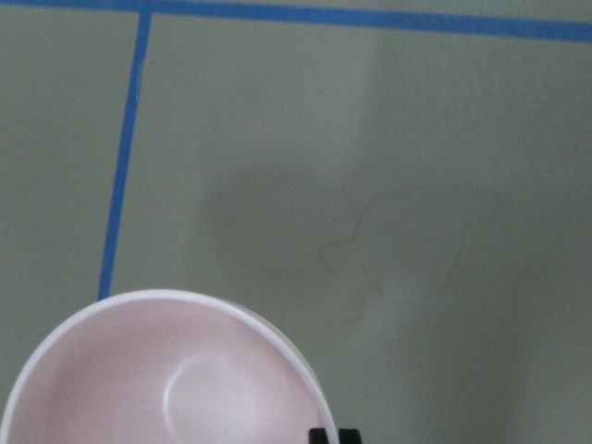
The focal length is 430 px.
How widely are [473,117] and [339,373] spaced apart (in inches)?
6.83

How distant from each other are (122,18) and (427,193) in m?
0.247

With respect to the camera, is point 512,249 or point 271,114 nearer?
point 512,249

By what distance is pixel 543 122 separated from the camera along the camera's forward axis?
9.26 inches

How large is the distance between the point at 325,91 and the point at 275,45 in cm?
4.6

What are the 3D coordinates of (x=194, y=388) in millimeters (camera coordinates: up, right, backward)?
(-78, -47, -198)

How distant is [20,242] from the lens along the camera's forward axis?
33.5 centimetres

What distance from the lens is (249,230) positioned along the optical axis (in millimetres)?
283

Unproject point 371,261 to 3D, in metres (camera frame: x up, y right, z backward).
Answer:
(-0.025, 0.046, -0.262)

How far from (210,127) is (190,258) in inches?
3.58

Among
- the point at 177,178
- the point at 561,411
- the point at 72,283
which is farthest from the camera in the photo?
the point at 72,283

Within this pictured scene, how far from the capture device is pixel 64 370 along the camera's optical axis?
0.173m

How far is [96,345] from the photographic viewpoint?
17.7cm

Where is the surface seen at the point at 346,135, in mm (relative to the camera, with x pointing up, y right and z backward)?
(53, 31, -264)

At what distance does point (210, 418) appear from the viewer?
0.648 ft

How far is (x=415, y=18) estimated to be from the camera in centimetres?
25.2

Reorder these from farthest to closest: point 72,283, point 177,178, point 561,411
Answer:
point 72,283, point 177,178, point 561,411

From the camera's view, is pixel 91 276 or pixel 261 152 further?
pixel 91 276

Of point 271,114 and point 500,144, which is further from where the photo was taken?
point 271,114

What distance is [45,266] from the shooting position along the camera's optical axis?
1.075ft

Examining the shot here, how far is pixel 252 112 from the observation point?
28.0 cm

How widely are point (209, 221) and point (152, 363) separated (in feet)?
0.385

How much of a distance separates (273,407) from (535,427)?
0.156m
